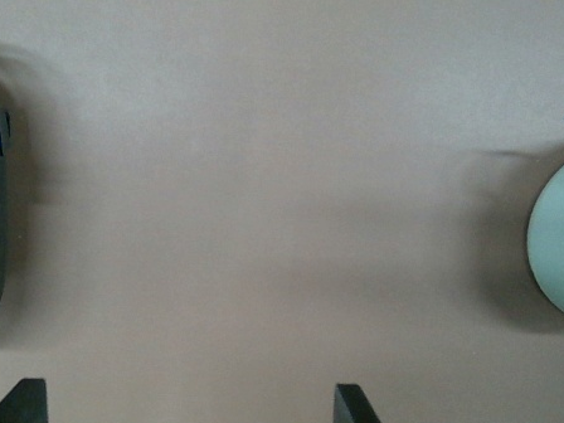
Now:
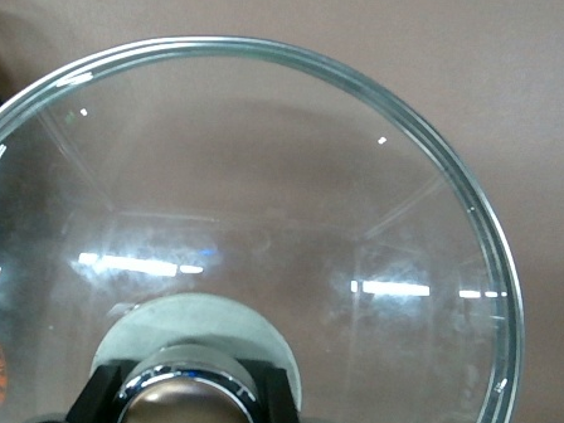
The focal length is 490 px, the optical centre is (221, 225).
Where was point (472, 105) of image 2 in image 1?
[320, 93]
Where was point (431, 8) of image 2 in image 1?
[282, 32]
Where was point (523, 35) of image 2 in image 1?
[347, 44]
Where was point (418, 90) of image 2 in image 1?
[281, 86]
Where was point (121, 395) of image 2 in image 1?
moved
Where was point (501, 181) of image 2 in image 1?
[349, 144]
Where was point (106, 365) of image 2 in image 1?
moved
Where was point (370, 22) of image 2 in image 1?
[243, 44]
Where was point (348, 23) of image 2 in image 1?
[228, 46]
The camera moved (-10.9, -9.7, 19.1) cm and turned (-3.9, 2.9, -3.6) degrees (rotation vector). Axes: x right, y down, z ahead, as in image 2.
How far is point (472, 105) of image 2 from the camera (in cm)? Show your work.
Same point in image 1: (320, 93)
Lens distortion: small
Without the rotation = (320, 93) rotated by (3.9, -2.9, 3.6) degrees = (305, 64)
Disparity in x = 305 - 472 = -167 px
Pixels from centre = 305 - 221 = 84 px
Depth = (focal length × move right - pixels from centre × move ahead) / disparity = (490 × (-10.9) - 84 × 19.1) / (-167) = (-5341 - 1604.4) / (-167) = -6945.4 / (-167) = 41.6 cm
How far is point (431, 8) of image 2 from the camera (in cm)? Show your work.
Same point in image 1: (282, 32)
Lens distortion: small
Without the rotation = (282, 32) rotated by (3.9, -2.9, 3.6) degrees = (272, -3)
Disparity in x = 272 - 431 = -159 px
Pixels from centre = 272 - 221 = 51 px
Depth = (focal length × move right - pixels from centre × move ahead) / disparity = (490 × (-10.9) - 51 × 19.1) / (-159) = (-5341 - 974.1) / (-159) = -6315.1 / (-159) = 39.7 cm
